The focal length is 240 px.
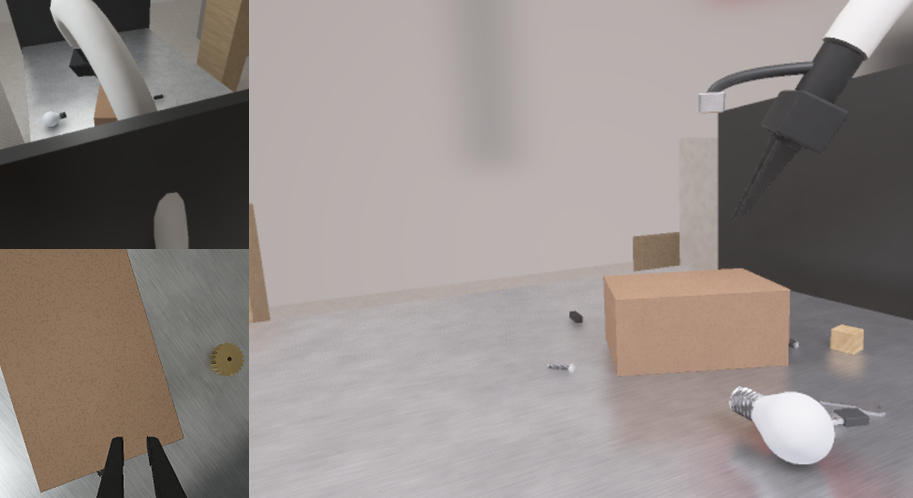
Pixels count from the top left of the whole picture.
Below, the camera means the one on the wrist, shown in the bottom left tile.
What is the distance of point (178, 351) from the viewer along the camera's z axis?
33.9 cm

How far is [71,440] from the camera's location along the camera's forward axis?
8.15 inches

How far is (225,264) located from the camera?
0.363 metres

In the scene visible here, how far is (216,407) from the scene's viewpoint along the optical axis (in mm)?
348

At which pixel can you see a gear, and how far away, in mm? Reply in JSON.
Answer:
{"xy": [227, 359], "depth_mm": 343}

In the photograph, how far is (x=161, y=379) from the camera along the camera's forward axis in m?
0.228

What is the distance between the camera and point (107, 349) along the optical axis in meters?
0.218

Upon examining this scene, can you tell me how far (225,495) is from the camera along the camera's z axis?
13.54 inches

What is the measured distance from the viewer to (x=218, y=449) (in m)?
0.345

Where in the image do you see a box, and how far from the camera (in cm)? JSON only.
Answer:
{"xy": [74, 349], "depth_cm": 21.2}
